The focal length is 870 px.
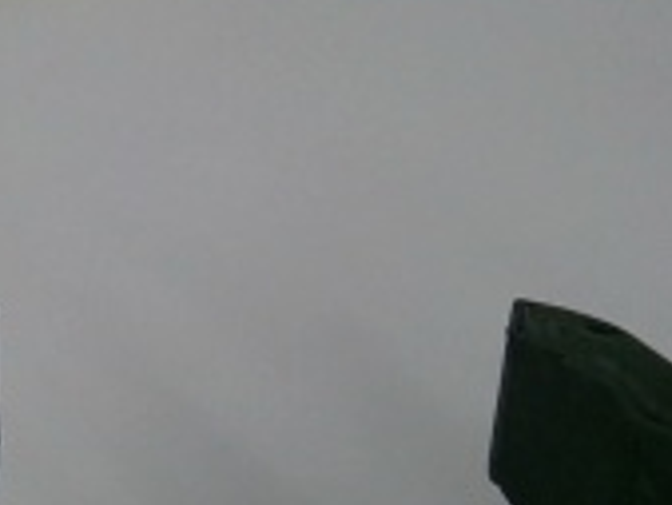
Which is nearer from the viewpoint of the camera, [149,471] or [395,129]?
[149,471]

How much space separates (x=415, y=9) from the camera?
0.310m

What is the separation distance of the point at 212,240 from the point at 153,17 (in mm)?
117

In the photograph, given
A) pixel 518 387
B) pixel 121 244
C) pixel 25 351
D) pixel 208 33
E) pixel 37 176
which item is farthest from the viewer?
pixel 208 33

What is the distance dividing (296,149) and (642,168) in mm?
94

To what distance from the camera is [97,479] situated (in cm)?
19.1

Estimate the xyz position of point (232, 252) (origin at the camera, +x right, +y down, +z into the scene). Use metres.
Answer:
(-0.029, 0.000, 0.237)

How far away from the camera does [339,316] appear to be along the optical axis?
22.2 cm

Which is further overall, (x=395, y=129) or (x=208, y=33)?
(x=208, y=33)

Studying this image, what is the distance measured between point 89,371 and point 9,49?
0.509 feet

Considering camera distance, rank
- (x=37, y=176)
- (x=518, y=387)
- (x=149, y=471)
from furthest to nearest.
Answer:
(x=37, y=176) → (x=149, y=471) → (x=518, y=387)

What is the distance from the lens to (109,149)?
26.8cm

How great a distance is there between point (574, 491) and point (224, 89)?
21.9 centimetres

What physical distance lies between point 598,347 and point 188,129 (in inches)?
7.85

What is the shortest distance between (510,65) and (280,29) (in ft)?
0.254

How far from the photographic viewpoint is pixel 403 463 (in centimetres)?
19.4

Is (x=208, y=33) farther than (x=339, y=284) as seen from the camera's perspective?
Yes

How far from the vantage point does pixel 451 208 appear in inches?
9.68

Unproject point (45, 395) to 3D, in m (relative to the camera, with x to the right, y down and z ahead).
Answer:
(-0.072, 0.036, 0.206)

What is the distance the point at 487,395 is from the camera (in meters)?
0.206

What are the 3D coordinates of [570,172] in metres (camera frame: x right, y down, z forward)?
(0.062, -0.021, 0.254)

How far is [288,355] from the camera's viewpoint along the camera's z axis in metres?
0.214

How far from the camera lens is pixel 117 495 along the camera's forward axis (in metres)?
0.189
